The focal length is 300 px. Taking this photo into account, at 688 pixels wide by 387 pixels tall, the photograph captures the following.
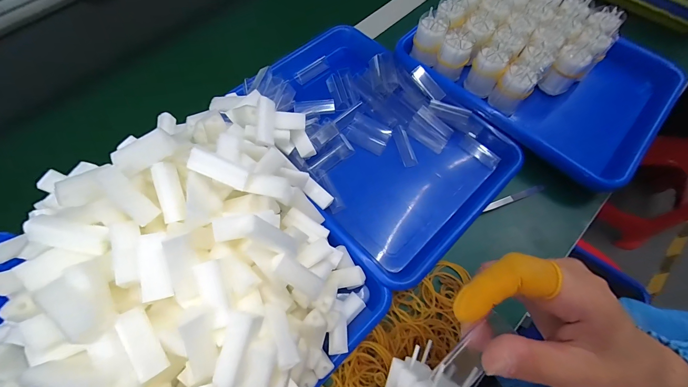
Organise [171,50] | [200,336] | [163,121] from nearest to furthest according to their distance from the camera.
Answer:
1. [200,336]
2. [163,121]
3. [171,50]

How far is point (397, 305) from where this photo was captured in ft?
1.04

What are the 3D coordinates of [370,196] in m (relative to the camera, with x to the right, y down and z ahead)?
(0.033, 0.004, 0.377)

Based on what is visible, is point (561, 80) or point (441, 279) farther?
point (561, 80)

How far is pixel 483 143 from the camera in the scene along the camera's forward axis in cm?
38.9

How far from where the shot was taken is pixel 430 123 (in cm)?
40.0

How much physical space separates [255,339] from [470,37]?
1.362 feet

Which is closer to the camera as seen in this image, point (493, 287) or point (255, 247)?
point (493, 287)

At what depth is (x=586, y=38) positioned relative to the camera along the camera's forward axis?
39.4cm

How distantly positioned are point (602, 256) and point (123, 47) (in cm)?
202.0

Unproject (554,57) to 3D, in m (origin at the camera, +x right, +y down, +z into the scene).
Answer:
(0.269, -0.174, 0.381)

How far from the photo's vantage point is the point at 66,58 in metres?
1.25

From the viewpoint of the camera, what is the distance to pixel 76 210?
0.22m

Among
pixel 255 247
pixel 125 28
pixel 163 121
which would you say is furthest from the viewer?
pixel 125 28

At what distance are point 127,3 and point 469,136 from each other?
5.732 ft

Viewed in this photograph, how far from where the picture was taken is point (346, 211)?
1.166ft

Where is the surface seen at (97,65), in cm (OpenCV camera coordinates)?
(-114.3, -59.2, 138.4)

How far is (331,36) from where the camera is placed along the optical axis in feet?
1.47

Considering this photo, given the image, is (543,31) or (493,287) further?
(543,31)

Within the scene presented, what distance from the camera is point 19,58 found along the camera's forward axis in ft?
3.71

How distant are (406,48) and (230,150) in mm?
310

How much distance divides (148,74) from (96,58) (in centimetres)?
29.8
